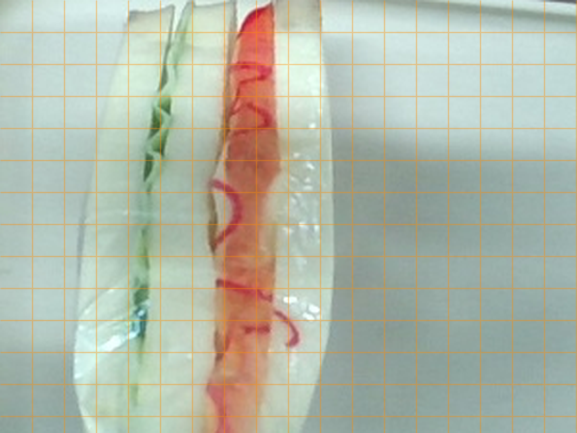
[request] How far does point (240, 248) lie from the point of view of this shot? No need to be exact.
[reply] 14 centimetres
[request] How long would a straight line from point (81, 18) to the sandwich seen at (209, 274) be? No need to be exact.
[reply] 13 centimetres
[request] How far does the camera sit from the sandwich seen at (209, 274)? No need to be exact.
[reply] 13 centimetres
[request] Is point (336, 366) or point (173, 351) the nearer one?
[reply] point (173, 351)
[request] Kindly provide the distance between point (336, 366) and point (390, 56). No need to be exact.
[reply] 11 centimetres
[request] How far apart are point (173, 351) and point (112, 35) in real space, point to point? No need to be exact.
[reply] 14 centimetres
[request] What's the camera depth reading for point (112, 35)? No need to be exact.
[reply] 23 centimetres
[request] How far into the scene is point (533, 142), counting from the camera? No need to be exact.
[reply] 24 centimetres
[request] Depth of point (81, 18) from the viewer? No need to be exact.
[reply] 23 centimetres
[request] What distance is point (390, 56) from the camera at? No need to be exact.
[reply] 23 centimetres
